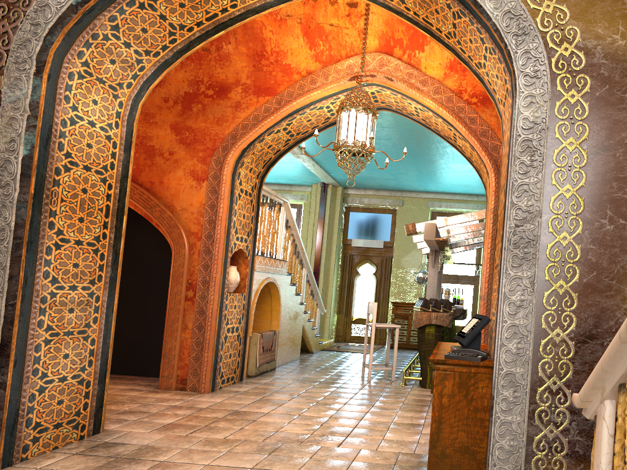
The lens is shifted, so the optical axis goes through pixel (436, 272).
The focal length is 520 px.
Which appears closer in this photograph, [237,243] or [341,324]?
[237,243]

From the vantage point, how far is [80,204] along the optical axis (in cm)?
446

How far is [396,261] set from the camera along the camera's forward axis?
14.8 metres

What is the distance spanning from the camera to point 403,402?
722cm

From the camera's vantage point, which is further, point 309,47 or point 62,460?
point 309,47

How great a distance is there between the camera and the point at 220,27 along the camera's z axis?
5027mm

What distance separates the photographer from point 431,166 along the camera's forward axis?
11856 millimetres

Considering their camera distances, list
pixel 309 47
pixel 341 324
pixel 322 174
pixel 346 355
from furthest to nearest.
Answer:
pixel 341 324
pixel 322 174
pixel 346 355
pixel 309 47

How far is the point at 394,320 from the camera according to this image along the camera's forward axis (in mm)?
14186

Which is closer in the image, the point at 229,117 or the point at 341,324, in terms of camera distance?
the point at 229,117

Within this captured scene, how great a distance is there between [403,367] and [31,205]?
7.56 m

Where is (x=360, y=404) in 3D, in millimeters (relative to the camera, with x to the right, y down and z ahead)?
(-1012, 1750, 6886)

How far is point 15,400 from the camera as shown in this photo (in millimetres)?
3951

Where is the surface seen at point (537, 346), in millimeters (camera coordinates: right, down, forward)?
(710, 524, 3703)

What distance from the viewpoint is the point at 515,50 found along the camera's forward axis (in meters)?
3.72

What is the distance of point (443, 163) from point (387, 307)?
509cm

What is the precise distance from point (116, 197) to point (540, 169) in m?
3.95

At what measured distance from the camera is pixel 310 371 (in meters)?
9.44

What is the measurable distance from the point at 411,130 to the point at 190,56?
12.1 ft

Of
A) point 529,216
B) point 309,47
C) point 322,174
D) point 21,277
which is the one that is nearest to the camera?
point 529,216

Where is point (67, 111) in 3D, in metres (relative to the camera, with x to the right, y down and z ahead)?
(-3.04, -1.31, 4.24)

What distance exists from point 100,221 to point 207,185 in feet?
8.40

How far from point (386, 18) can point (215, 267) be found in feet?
12.9
